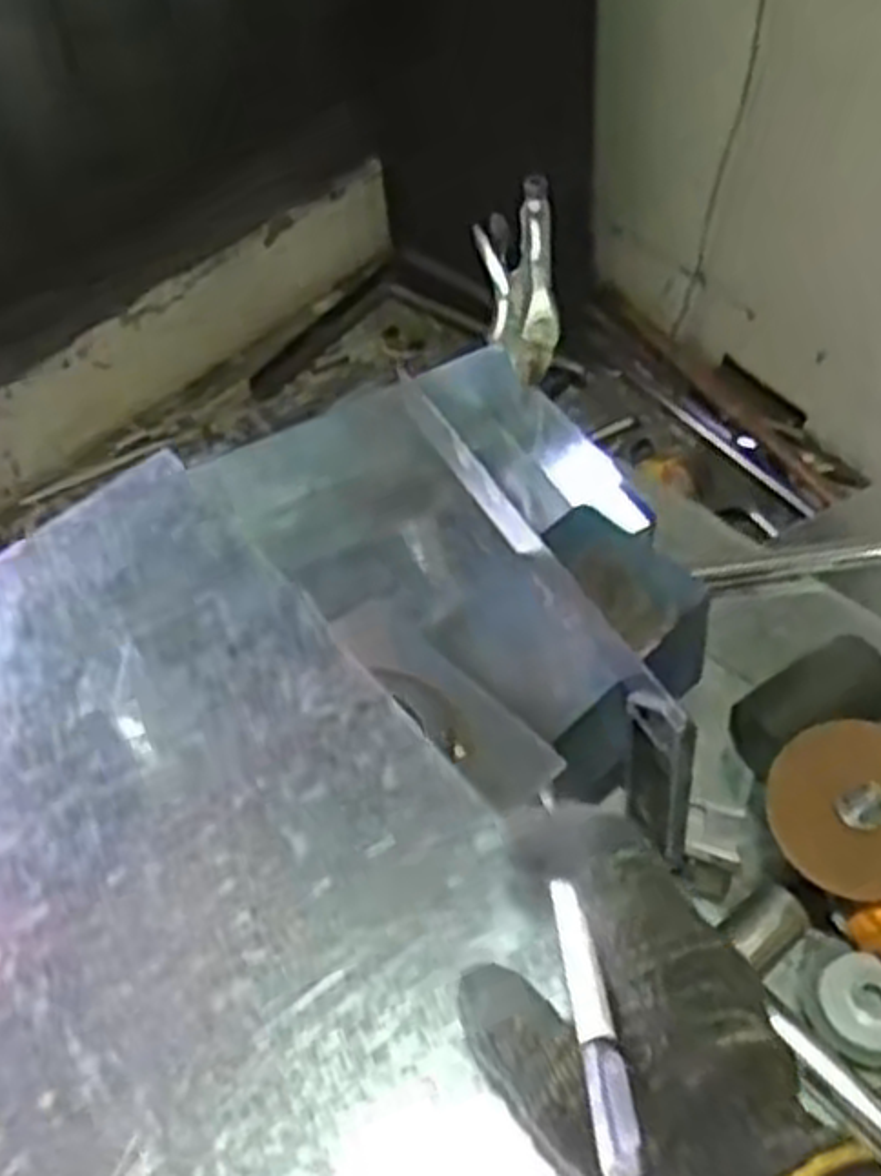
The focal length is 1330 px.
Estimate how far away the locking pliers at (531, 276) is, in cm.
87.8
